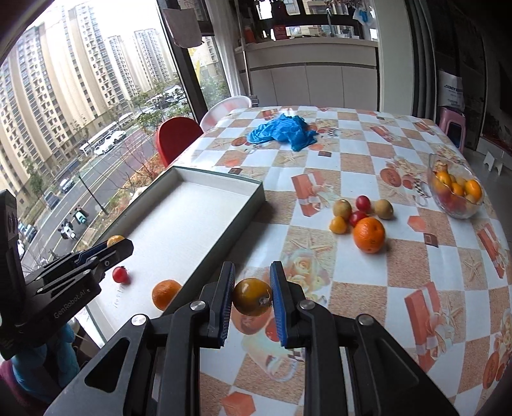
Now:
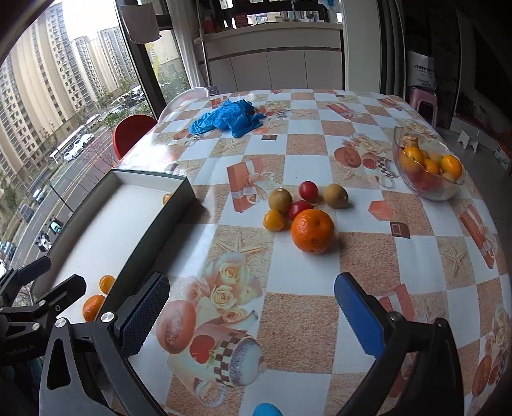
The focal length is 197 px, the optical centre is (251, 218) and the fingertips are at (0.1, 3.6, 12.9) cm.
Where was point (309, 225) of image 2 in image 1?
[369, 229]
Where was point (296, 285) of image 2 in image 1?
[355, 277]
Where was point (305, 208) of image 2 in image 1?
[363, 217]
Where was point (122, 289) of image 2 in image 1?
[200, 277]
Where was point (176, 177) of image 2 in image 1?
[250, 180]
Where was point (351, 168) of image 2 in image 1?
[393, 187]
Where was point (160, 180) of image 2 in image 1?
[231, 182]
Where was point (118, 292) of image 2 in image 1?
[196, 280]
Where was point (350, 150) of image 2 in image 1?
[393, 171]
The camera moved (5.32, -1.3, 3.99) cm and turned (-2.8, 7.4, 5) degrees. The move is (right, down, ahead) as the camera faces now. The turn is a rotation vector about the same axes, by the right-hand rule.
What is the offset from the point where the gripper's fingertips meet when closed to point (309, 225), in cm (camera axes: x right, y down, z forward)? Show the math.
In image 1: (369, 229)
Lens distortion: too large to triangulate
Depth ≈ 15.6 cm
Right of the camera = (x - centre x) × depth / focal length = (309 - 251) × 15.6 / 197 = 4.6 cm
Down from the camera = (y - centre y) × depth / focal length = (225 - 218) × 15.6 / 197 = 0.6 cm
From the fingertips = (right, down, depth) - fingertips = (4.6, 0.6, 15.6) - (0.1, 3.6, 12.9) = (4.5, -3.0, 2.7) cm
Between the fingers? no
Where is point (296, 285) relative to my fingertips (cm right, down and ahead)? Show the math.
In image 1: (355, 277)
Lens distortion: too large to triangulate
Depth ≈ 15.9 cm
Right of the camera ≈ 3.9 cm
Down from the camera ≈ 5.8 cm
From the fingertips = (right, down, depth) - fingertips = (3.9, 5.8, 15.9) - (0.1, 3.6, 12.9) = (3.8, 2.2, 3.0) cm
Between the fingers? no
